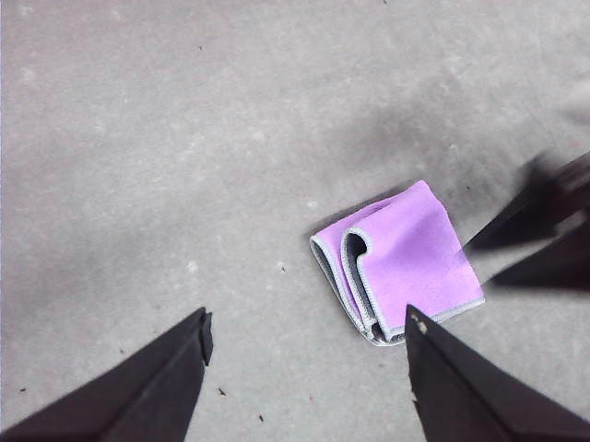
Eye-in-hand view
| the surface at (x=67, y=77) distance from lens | 15.7 in |
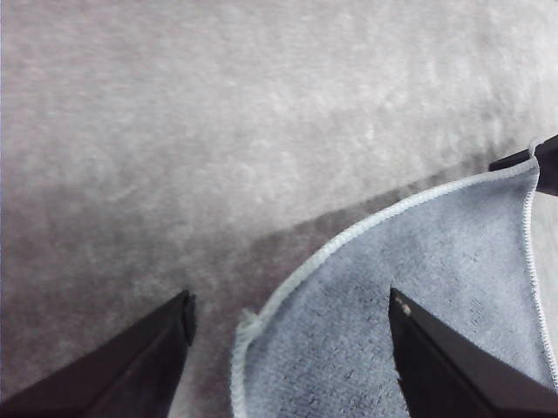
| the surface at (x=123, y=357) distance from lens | 3.4 in |
